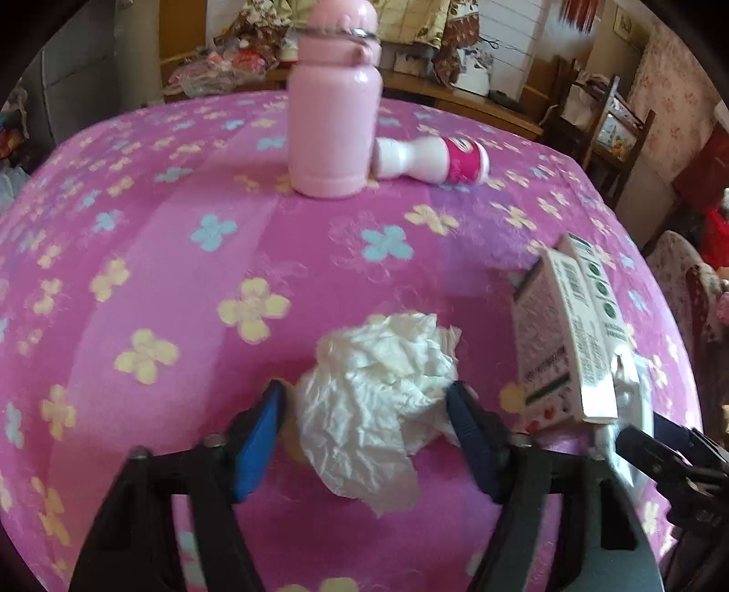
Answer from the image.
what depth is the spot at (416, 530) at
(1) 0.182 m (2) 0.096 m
2
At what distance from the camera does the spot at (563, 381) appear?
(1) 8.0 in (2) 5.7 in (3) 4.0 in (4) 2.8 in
3
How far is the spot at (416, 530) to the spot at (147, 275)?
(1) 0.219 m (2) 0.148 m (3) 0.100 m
1
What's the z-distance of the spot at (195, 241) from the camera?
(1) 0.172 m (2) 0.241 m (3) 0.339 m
1
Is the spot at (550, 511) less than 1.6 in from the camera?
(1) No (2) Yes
1
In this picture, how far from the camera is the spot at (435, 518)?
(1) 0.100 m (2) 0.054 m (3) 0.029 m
1
